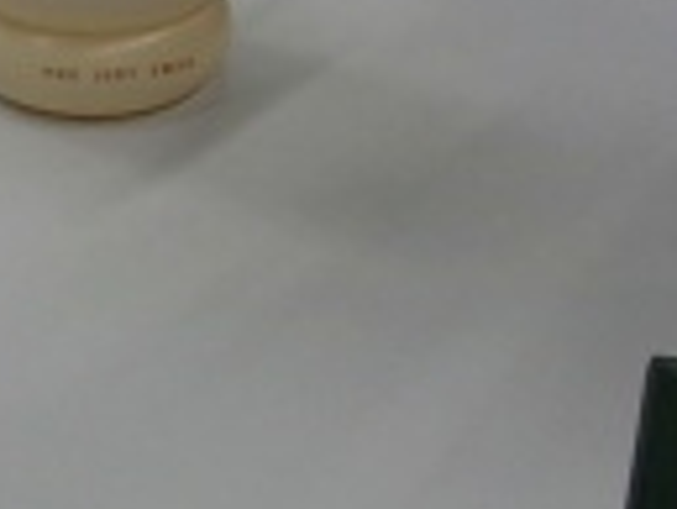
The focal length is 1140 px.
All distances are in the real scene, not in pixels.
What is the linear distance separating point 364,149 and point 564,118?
0.267ft

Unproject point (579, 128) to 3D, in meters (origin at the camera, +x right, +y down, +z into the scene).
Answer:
(0.084, -0.044, 0.439)

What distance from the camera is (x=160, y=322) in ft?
1.04

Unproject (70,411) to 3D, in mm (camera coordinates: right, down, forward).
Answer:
(-68, 40, 284)

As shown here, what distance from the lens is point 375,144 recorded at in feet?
1.35

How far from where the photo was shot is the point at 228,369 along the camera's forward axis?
1.006 feet

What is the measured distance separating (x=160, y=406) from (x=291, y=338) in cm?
4.7

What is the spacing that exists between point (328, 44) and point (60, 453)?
0.25m

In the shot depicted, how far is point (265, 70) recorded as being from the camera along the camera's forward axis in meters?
0.45

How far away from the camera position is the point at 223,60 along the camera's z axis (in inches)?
17.70

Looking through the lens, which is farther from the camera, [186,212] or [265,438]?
[186,212]

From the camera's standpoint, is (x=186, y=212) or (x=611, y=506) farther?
(x=186, y=212)

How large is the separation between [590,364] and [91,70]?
0.605 feet

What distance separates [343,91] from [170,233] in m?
0.12

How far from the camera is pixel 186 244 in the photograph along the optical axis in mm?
350

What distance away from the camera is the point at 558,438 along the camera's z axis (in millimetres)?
304

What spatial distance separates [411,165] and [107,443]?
16.9cm

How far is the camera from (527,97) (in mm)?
454

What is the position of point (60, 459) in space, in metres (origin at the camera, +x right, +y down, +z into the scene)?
(-0.068, 0.050, 0.270)

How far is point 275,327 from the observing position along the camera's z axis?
1.060ft
